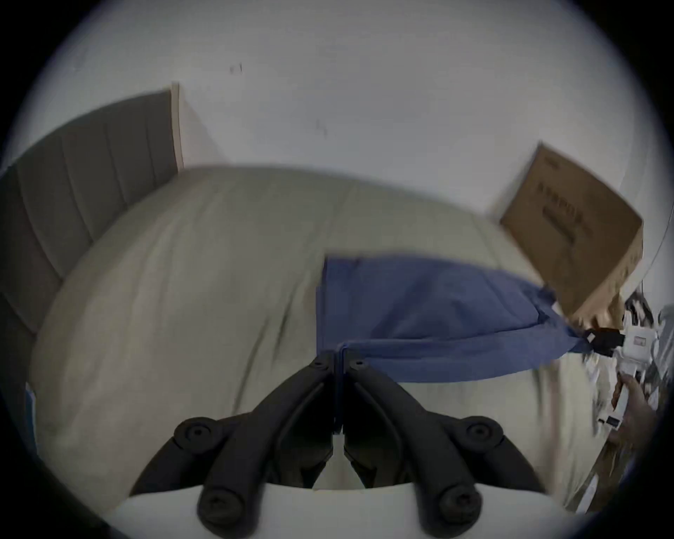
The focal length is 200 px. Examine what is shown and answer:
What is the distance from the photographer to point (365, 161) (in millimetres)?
658

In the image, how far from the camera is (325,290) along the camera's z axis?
271 millimetres

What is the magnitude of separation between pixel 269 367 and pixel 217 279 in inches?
5.79

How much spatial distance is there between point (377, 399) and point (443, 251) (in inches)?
16.05

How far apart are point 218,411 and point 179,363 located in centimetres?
7.2

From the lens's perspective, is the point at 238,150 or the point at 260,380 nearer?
the point at 260,380

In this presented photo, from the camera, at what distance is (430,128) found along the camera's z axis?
54.1cm

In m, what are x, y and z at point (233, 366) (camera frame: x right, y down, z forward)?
(-0.110, 0.102, 0.178)

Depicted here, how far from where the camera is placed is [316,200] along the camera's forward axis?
451 mm

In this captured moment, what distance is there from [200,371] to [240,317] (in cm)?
8.3

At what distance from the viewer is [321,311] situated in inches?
9.70

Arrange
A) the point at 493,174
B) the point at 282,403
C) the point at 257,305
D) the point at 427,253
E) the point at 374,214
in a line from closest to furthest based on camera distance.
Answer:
the point at 282,403
the point at 257,305
the point at 427,253
the point at 374,214
the point at 493,174

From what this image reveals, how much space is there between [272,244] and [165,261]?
0.193 metres

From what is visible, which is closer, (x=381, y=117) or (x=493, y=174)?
(x=381, y=117)

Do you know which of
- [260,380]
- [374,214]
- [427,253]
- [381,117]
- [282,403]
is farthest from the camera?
[381,117]

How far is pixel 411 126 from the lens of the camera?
1.788ft

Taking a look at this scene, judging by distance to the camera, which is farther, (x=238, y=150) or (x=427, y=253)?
(x=238, y=150)

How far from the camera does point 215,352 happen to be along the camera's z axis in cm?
18.3

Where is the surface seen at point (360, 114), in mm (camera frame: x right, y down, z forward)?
(78, -520, 532)

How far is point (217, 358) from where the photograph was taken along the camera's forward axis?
179 mm

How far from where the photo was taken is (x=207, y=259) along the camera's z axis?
0.894 feet

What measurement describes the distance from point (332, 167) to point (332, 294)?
54.5cm

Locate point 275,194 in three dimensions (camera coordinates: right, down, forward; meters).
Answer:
(-0.149, -0.183, 0.444)
